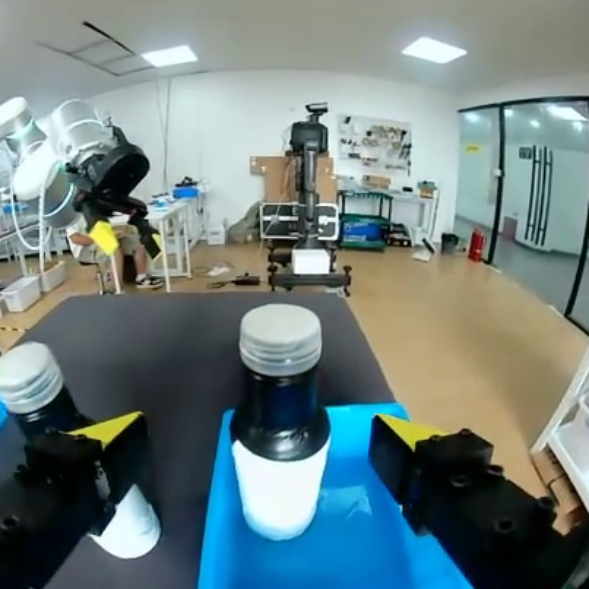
The cap at (281,333) measures four centimetres across.
